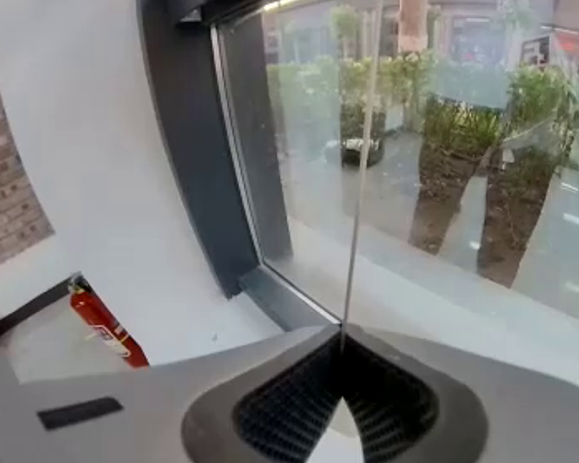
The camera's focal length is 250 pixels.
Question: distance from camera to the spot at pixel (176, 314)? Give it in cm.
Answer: 66.3 centimeters

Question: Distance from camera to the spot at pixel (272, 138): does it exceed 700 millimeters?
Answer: no

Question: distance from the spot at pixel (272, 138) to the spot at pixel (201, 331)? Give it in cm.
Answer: 57.2 centimeters

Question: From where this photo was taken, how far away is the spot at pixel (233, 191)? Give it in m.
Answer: 0.557 meters

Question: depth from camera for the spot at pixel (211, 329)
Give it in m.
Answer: 0.704 meters

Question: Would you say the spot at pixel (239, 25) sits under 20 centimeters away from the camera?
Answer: no

